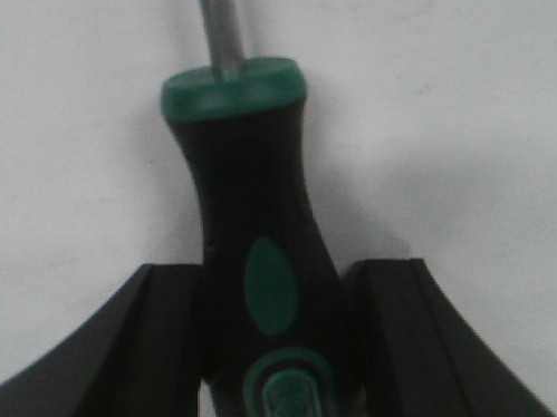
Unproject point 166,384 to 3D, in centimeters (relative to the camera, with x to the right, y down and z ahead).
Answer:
(-1.6, 2.5, 8.2)

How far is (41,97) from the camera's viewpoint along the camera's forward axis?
10.9 cm

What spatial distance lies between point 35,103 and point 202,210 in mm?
42

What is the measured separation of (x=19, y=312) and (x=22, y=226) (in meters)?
0.02

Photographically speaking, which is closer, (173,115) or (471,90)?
(173,115)

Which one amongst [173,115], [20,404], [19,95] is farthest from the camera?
[19,95]

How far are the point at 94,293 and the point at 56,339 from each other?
0.01 meters

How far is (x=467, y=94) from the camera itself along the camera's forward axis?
0.11 metres

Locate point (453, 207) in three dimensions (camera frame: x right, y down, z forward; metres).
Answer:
(0.038, 0.000, 0.120)

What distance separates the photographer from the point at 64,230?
0.12m

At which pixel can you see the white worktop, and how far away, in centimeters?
[496, 86], 11.1 centimeters

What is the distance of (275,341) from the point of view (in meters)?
0.10

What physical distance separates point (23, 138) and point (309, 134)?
5.8 cm

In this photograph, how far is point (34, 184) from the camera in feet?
0.38

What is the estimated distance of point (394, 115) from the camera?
0.11 meters

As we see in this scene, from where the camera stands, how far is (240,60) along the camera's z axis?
0.305ft

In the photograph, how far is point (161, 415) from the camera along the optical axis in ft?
0.26

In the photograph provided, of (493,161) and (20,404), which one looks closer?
(20,404)
